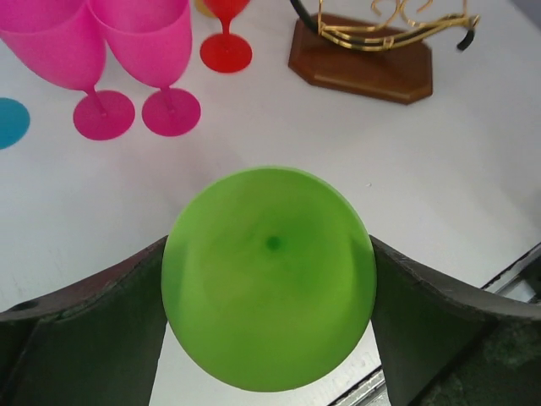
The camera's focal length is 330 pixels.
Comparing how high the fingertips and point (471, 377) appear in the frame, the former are higher.
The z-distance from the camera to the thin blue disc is 15.9 inches.
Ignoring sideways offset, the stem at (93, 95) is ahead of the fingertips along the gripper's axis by 10.0 inches.
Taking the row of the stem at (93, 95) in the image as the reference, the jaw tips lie below it.
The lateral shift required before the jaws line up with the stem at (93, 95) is 7.9 inches left.
